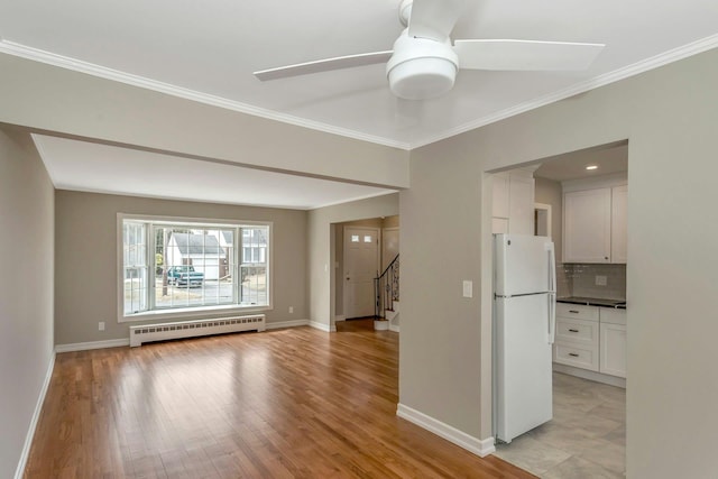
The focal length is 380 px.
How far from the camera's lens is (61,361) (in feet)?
17.0

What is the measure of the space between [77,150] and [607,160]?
5247 millimetres

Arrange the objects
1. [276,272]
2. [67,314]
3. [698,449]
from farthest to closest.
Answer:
[276,272] > [67,314] > [698,449]

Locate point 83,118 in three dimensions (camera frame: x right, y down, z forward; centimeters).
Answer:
(-145, -64, 202)

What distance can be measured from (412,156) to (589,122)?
58.8 inches

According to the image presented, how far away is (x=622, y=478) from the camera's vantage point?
2516 mm

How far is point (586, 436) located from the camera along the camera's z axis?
3100mm

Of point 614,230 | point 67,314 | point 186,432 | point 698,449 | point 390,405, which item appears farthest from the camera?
point 67,314

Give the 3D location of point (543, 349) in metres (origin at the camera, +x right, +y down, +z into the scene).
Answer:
(1.57, 0.93, 3.26)

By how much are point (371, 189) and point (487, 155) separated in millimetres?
2931

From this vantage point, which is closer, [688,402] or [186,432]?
[688,402]

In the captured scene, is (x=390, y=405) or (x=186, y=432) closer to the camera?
(x=186, y=432)

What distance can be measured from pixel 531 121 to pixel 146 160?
3.64m

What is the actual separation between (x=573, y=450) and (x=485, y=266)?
154 centimetres

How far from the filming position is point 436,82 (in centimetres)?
142

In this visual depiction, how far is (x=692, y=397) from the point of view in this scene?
186 cm

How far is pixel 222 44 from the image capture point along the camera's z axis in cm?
183

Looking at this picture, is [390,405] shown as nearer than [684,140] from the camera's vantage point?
No

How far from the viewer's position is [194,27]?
1.69 metres

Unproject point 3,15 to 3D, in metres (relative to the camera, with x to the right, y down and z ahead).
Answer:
(-1.48, -0.94, 1.60)

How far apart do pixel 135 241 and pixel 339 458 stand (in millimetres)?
5384

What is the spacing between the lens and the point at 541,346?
324 cm

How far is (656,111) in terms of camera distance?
2.00 metres
